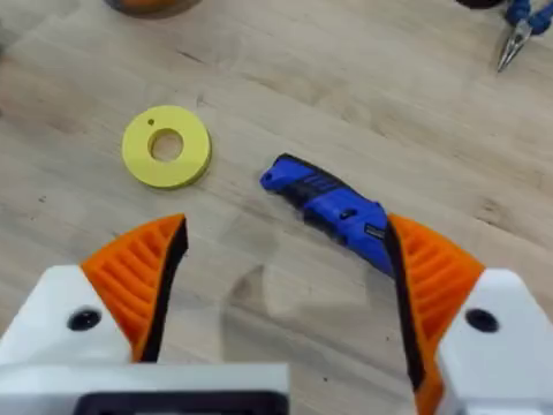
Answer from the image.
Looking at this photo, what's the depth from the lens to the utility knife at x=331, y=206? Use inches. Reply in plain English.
Roughly 15.9 inches from the viewpoint.
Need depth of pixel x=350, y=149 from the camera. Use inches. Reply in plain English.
18.1 inches or so.
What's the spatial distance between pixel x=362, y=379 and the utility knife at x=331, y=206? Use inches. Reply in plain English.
The distance is about 6.7 inches.
